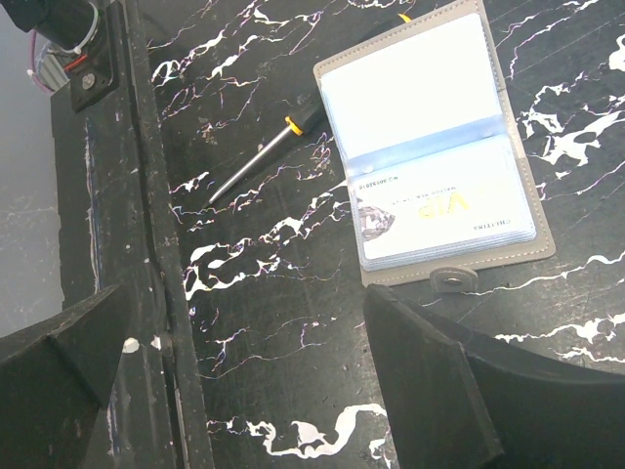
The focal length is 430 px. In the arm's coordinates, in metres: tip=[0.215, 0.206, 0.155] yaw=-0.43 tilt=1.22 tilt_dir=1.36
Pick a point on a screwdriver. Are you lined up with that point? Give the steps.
Screwdriver: pixel (307, 114)
Where the gripper would land if lowered vertically: (360, 324)
Offset right in the image ≈ -0.020 m
Offset up in the image ≈ 0.146 m
Image right, in the arm's axes = (cos(yaw), sin(yaw)) = (cos(-0.43), sin(-0.43)) = (0.909, -0.417)
Image up, in the arm's axes = (-sin(yaw), cos(yaw)) = (0.417, 0.909)
Move = offset right × image right + offset up × image up = -0.020 × (0.909, -0.417) + 0.146 × (0.417, 0.909) = (0.043, 0.141) m
New position = tip + move = (0.215, 0.206) + (0.043, 0.141) = (0.258, 0.347) m
Length of the move = √(0.043² + 0.141²) = 0.147 m
Lined up (within 0.02 m)? 0.147 ≥ 0.02, so no
